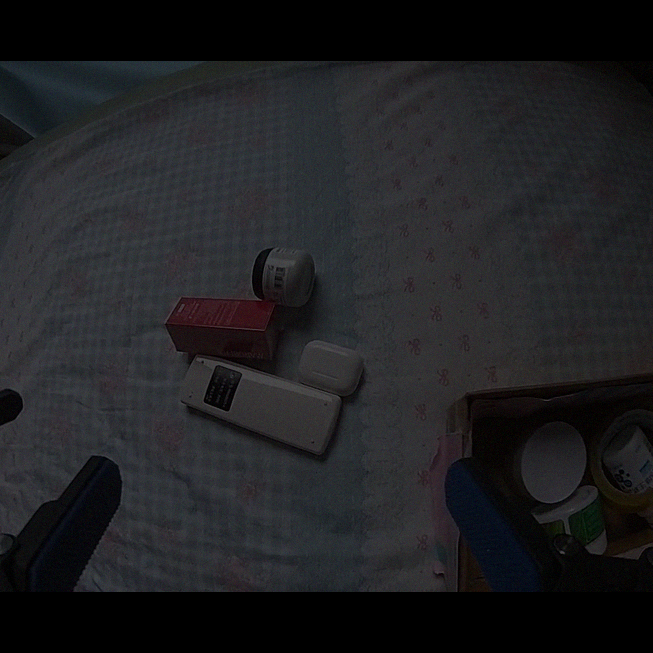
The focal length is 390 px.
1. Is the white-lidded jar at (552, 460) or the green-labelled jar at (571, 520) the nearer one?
the green-labelled jar
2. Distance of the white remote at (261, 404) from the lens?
0.350 meters
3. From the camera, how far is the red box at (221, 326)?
0.346 meters
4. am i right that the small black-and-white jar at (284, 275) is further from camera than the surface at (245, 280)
no
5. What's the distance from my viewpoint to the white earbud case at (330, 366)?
0.353 meters
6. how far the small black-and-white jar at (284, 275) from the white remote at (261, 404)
0.121 meters
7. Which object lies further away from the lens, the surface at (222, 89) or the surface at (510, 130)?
the surface at (222, 89)
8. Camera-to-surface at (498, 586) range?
0.073 meters
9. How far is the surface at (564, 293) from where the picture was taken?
0.344 meters
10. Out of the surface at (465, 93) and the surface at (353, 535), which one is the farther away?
the surface at (465, 93)
